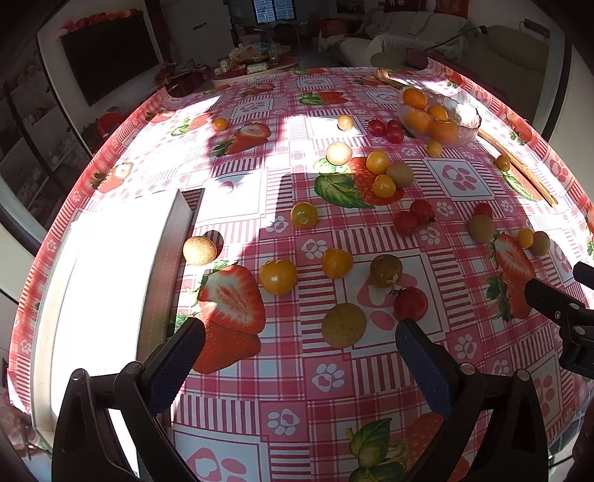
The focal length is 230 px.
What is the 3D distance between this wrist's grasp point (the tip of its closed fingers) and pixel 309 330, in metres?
0.019

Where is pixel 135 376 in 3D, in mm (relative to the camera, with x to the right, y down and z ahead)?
(-56, 42, 55)

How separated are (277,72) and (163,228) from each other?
5.723ft

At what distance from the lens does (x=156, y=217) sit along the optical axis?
0.166 meters

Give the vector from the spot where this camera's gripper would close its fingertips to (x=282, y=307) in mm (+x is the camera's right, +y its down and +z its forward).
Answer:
(-11, 2, 21)

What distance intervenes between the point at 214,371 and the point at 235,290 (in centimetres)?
6.1

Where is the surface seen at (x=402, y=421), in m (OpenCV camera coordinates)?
(0.063, 0.101, 0.100)

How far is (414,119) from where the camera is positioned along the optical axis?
225 mm

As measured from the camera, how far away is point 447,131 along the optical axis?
194 mm

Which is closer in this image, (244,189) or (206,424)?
(206,424)

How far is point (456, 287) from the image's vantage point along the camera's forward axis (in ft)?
0.461

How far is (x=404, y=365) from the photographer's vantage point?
11.9 centimetres

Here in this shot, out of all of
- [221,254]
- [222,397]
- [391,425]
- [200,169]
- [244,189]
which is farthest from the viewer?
[200,169]

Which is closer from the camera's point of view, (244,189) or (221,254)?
(221,254)

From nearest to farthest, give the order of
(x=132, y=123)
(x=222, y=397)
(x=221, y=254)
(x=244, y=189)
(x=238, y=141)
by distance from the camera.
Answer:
1. (x=222, y=397)
2. (x=221, y=254)
3. (x=244, y=189)
4. (x=238, y=141)
5. (x=132, y=123)

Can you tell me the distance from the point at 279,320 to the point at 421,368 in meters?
0.095

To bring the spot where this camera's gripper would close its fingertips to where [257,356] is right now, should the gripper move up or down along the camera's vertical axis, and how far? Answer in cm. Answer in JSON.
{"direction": "down", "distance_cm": 3.1}

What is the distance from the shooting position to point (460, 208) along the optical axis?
17.8 cm

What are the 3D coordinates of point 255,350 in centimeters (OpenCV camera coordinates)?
(-2.8, 6.3, 13.7)

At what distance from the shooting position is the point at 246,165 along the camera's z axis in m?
0.242

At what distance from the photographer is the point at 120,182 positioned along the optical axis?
0.936 ft

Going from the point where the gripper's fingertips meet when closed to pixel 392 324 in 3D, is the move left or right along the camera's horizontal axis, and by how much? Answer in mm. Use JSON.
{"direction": "right", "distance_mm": 61}

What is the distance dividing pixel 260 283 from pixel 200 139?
277 millimetres

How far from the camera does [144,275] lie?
13.5 centimetres

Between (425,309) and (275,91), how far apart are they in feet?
1.553

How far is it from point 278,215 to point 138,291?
5.09 inches
